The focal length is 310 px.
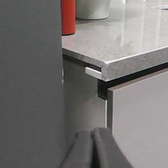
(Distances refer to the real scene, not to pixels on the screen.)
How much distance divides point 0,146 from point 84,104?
10.97 inches

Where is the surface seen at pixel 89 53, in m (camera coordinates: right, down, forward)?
(0.012, -0.070, 0.709)

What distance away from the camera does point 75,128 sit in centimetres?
81.7

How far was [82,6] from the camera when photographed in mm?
1096

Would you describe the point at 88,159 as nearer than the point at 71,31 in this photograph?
Yes

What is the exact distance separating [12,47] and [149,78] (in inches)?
14.61

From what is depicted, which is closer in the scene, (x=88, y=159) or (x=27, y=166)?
(x=88, y=159)

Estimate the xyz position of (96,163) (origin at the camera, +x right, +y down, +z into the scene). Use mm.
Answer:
(4, 23, 91)

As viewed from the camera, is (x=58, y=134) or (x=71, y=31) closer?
(x=58, y=134)

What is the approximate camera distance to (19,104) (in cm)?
52.3

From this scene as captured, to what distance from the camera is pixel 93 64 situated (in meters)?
0.67

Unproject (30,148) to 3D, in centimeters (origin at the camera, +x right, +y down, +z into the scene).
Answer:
(-9.4, 11.3, 56.2)

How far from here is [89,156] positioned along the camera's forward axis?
0.302 feet

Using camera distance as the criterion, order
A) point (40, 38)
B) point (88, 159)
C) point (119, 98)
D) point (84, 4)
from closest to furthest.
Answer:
point (88, 159), point (40, 38), point (119, 98), point (84, 4)

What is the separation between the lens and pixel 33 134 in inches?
22.04

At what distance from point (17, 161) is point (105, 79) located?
9.32 inches

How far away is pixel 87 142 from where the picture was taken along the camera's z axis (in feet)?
0.33

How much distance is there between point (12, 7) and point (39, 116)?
20.2 centimetres

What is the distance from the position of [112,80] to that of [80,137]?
0.59 m

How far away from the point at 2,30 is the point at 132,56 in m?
0.32

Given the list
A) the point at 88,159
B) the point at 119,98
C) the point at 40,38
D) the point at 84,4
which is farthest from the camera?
the point at 84,4

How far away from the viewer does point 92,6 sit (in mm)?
1090

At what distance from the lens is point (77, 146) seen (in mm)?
100
